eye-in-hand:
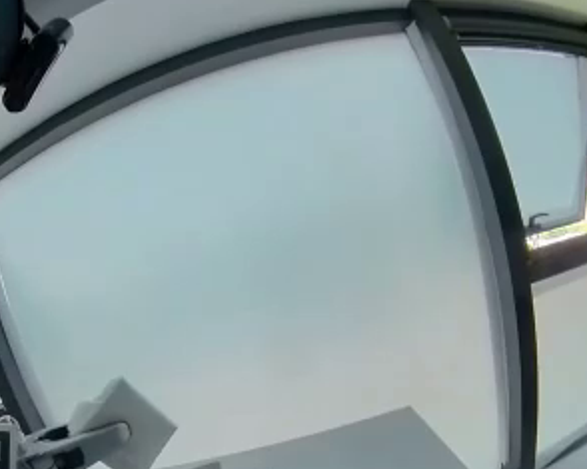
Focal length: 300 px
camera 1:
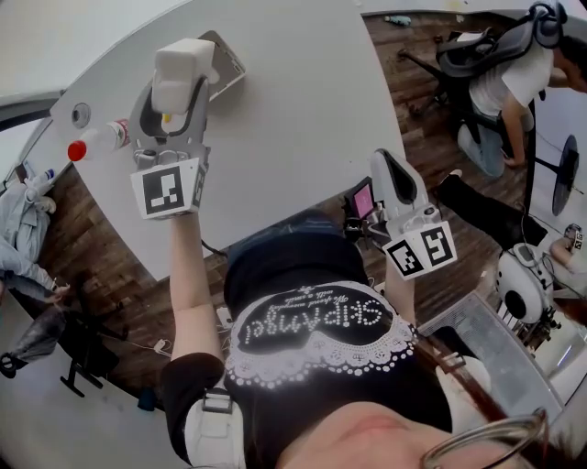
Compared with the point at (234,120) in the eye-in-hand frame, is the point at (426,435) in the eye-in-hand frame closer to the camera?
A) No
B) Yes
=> B)
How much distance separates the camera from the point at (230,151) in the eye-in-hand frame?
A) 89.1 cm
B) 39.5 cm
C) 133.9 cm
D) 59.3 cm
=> A)
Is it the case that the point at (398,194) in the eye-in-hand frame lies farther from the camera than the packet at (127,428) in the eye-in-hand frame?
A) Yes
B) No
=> A)
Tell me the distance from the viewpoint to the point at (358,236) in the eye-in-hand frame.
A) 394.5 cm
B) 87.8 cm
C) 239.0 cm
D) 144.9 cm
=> B)
